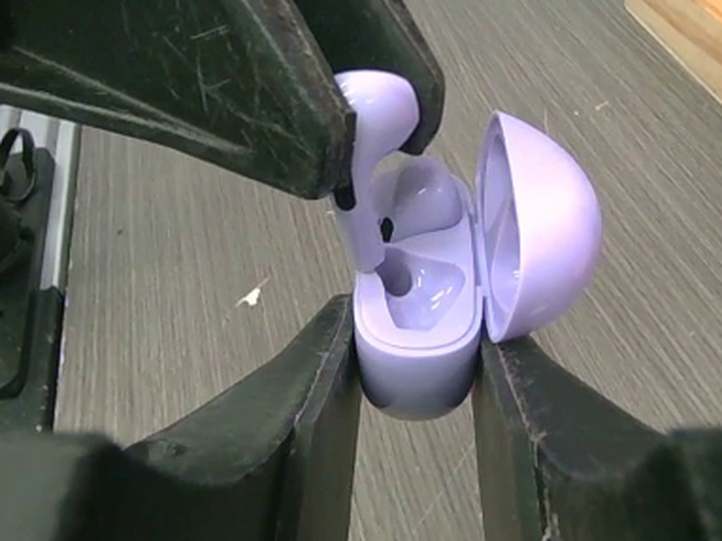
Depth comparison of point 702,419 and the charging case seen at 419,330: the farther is point 702,419.
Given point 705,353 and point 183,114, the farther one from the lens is point 705,353.
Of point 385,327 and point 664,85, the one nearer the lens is point 385,327.
